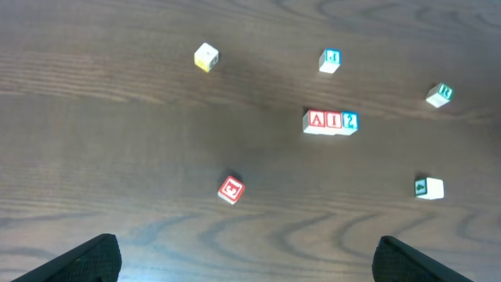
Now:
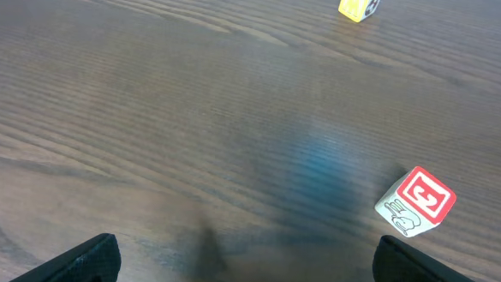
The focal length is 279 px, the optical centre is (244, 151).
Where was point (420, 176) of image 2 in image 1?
[229, 180]
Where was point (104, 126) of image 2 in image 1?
[72, 185]
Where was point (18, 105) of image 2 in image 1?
[16, 185]
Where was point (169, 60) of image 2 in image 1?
[95, 131]
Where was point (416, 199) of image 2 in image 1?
[227, 192]
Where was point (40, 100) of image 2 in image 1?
[27, 179]
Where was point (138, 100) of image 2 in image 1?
[85, 164]
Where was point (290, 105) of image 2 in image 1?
[172, 146]
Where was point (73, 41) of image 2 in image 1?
[27, 131]
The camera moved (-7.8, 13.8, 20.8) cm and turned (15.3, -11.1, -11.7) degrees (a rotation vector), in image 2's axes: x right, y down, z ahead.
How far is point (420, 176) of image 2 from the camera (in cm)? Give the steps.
Match in image 1: (229, 180)
Lens distortion: small
Without the rotation = (229, 180) rotated by (-15.3, 11.1, 11.7) degrees = (270, 261)
Parallax in x = 270 − 420 = -150 px
Pixels from centre = 270 − 244 = 26 px
Depth = (focal length × move right − pixels from centre × move ahead) ÷ parallax = (279 × (-7.8) − 26 × 20.8) ÷ (-150) = (-2176.2 − 540.8) ÷ (-150) = -2717 ÷ (-150) = 18.1 cm
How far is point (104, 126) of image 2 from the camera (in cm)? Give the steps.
Match in image 1: (72, 185)
Lens distortion: small
Without the rotation = (72, 185) rotated by (-15.3, 11.1, 11.7) degrees = (122, 228)
Parallax in y = 228 − 126 = 102 px
Pixels from centre = 228 − 151 = 77 px
Depth = (focal length × move down − pixels from centre × move ahead) ÷ parallax = (279 × 13.8 − 77 × 20.8) ÷ 102 = (3850.2 − 1601.6) ÷ 102 = 2248.6 ÷ 102 = 22.0 cm
